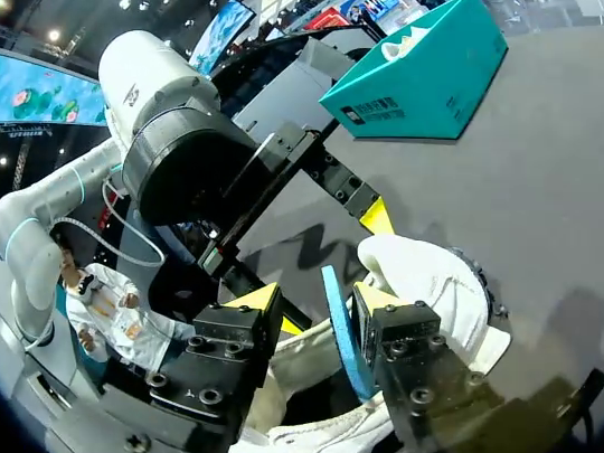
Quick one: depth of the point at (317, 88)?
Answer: About 2244 millimeters.
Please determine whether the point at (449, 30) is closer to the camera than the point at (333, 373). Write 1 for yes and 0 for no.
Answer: 0
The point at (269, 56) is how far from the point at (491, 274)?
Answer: About 2767 millimeters.
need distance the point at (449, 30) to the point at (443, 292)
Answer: About 353 millimeters.
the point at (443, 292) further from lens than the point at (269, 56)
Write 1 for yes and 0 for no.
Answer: 0
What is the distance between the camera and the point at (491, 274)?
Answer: About 147 millimeters.
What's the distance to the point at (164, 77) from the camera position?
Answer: About 137 millimeters.
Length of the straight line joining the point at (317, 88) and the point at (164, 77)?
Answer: About 2521 millimeters.
